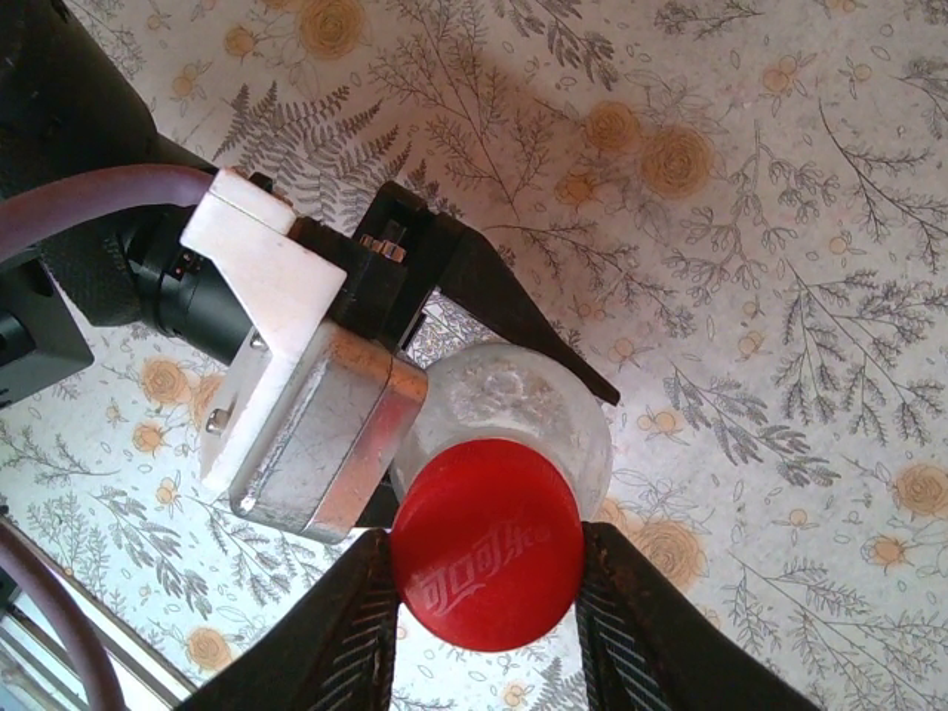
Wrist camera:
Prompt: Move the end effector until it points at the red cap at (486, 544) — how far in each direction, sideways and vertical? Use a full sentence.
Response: The in-plane displacement between the gripper axis and the red cap at (486, 544) amounts to 0.000m left and 0.006m up.

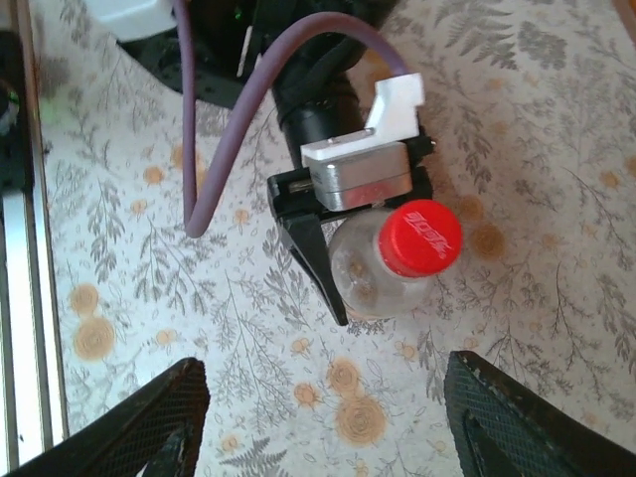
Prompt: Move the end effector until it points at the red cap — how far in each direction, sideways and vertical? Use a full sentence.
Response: The in-plane displacement between the gripper axis and the red cap amounts to 0.035m right and 0.009m up.

